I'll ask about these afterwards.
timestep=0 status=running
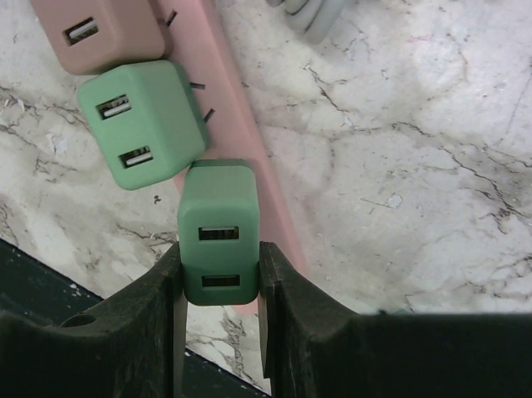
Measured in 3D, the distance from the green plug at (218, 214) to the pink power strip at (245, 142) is 61 mm.
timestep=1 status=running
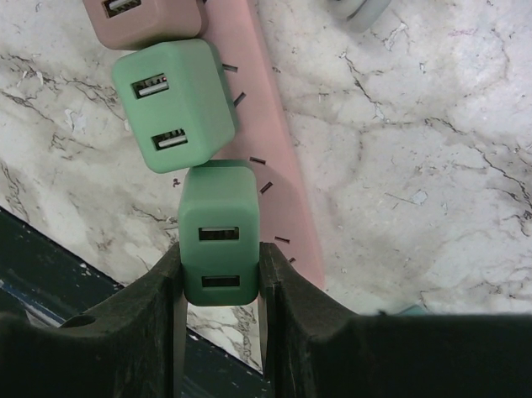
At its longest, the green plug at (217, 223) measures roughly 53 mm.
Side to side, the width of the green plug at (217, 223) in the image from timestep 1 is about 25 mm.
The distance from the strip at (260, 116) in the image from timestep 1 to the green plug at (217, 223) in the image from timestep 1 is 65 mm.
